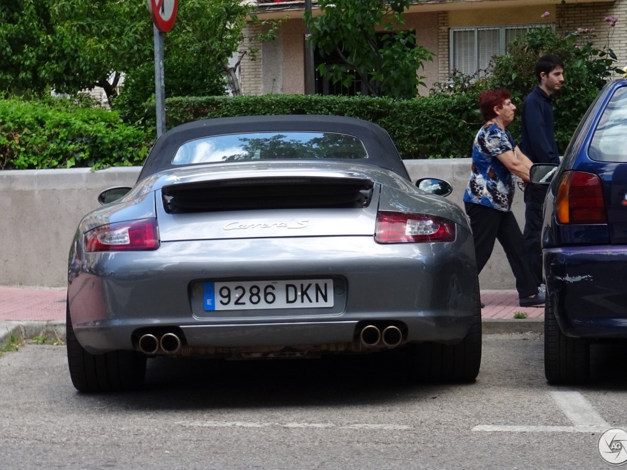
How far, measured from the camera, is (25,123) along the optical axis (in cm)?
1121

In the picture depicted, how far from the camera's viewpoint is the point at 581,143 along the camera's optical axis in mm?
5731

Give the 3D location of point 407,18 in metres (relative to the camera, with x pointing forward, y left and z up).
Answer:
(25.19, -1.99, 4.56)

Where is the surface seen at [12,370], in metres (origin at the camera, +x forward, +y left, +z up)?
(6.93, 1.76, -0.79)

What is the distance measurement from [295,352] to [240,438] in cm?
74

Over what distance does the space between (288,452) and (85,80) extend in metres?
24.4

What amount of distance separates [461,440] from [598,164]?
1.58 meters

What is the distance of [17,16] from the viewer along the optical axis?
28.6 meters

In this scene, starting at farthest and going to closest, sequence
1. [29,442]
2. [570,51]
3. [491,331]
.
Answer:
[570,51] > [491,331] > [29,442]

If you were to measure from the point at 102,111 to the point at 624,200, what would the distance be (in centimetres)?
728

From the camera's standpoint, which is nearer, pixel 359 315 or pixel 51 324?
pixel 359 315

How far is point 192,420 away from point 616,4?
2155 cm

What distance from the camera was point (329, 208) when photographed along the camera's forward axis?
545cm

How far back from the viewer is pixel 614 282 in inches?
215

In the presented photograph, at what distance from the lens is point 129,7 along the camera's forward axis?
2164cm

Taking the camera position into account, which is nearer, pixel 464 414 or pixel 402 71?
pixel 464 414

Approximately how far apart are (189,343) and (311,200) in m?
0.86

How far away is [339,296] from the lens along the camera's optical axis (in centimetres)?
533

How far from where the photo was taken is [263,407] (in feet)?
18.6

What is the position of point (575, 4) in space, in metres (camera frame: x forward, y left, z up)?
(24.79, -5.41, 4.77)

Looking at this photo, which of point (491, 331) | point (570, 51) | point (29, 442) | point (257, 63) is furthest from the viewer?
point (257, 63)

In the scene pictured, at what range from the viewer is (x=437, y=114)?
35.1ft

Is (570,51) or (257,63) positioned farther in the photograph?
(257,63)
